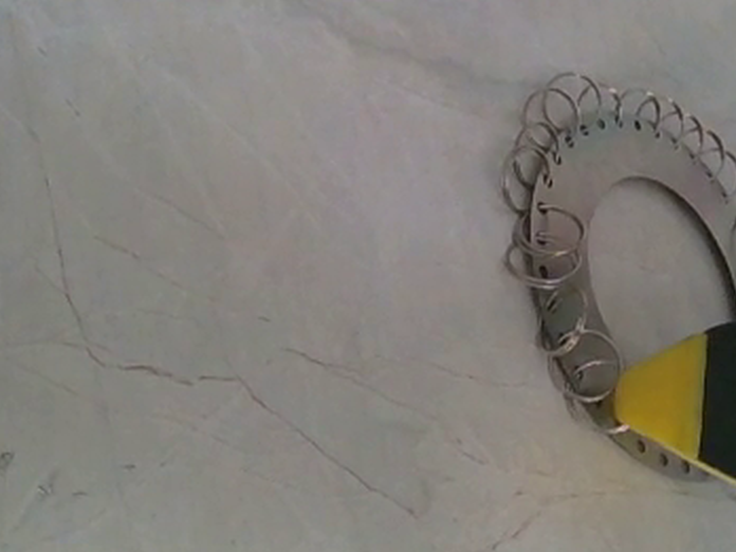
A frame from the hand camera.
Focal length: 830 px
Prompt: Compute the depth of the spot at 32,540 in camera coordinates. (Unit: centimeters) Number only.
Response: 16.7

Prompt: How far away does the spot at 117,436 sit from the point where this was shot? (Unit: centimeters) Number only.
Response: 18.2

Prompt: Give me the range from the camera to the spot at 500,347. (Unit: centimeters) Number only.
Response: 25.3

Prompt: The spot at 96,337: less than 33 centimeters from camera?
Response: yes

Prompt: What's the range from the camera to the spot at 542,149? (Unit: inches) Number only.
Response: 11.5

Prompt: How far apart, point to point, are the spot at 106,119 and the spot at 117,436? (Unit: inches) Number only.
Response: 3.0

